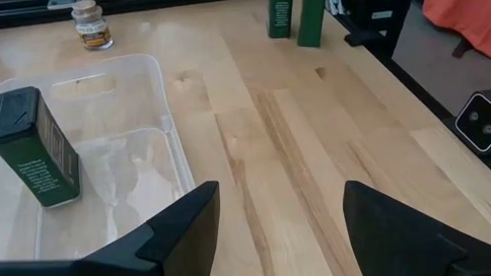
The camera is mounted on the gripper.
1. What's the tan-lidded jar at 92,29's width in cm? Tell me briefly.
Close to 3.9 cm.
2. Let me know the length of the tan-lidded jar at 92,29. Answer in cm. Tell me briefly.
6.7 cm end to end.
